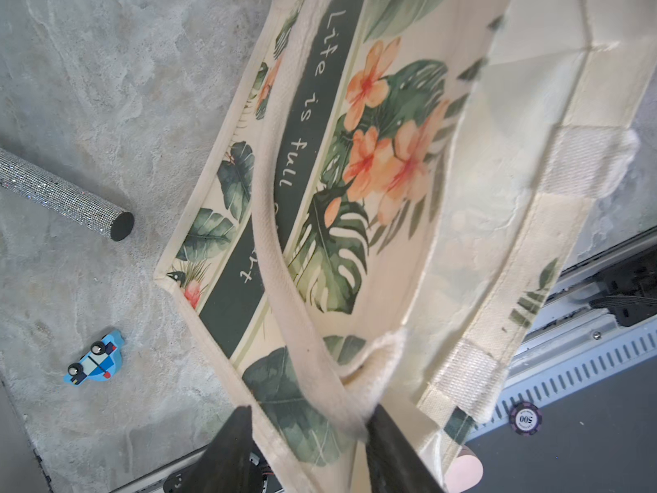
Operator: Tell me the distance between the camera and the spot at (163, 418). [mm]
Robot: 338
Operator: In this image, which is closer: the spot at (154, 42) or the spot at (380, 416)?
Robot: spot at (380, 416)
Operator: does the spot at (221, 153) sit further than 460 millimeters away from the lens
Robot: No
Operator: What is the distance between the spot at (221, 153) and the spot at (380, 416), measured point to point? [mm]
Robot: 282
